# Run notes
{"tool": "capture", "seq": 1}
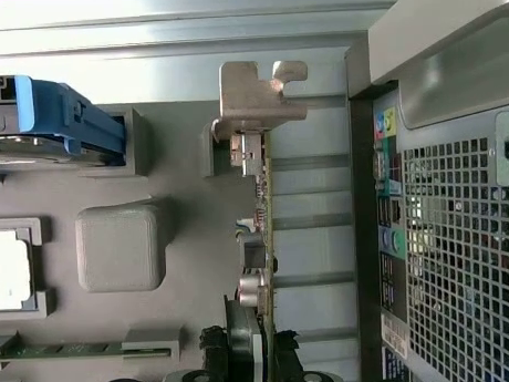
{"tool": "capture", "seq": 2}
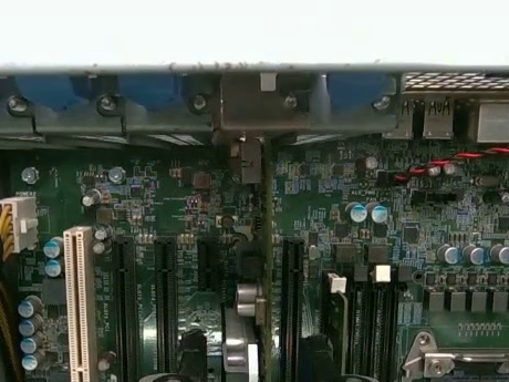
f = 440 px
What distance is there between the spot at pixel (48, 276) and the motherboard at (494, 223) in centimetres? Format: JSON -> {"value_cm": 21.7}
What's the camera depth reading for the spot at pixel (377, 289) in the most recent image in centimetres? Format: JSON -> {"value_cm": 20.5}
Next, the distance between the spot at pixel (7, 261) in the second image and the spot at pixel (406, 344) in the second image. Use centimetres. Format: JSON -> {"value_cm": 19.6}
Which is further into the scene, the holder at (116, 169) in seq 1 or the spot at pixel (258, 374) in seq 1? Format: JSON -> {"value": "holder at (116, 169) in seq 1"}
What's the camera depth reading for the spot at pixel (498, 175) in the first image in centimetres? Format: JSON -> {"value_cm": 14.6}
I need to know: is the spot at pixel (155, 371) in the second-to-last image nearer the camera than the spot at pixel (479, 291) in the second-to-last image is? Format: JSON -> {"value": false}
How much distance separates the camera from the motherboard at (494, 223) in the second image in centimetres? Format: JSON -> {"value_cm": 21.7}
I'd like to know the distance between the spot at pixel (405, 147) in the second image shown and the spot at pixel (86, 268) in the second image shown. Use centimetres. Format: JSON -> {"value_cm": 15.9}
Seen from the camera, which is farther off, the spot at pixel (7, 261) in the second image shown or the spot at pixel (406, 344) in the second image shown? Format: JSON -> {"value": "spot at pixel (406, 344) in the second image shown"}
